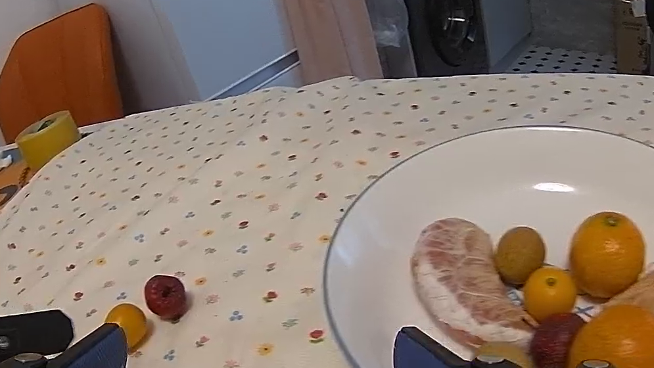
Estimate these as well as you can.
If a pointer landed on the orange at <607, 253> when it was meant for the yellow tape roll at <55, 131>, which direction would correct it, left or right?
left
If they were exactly equal in size, which would fill more of the frame: the orange at <607, 253> or the dark red fruit at <165, 292>?
the orange
With the origin at the orange at <607, 253> and x increasing to the right in the image, is the dark red fruit at <165, 292>'s x coordinate positive or negative?
negative
Suppose the image were accidentally flipped top-to-bottom. On which side of centre would the white plate at <545, 179> then be, left or right?
right
With col = int(2 * x / width), which index would the white plate at <545, 179> get, column 1 or column 0?
column 1
